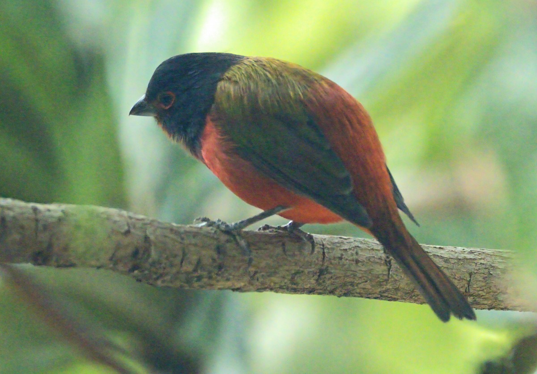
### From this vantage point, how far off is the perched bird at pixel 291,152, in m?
I'd say 0.230m.

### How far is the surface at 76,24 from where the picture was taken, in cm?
It's about 18.9cm away.

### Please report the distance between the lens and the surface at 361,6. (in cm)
It's about 26.3cm away.

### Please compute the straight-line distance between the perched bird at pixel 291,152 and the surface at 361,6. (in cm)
I get 6.7cm.

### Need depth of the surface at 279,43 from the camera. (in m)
Approximately 0.260m.

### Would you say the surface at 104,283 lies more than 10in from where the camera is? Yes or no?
no

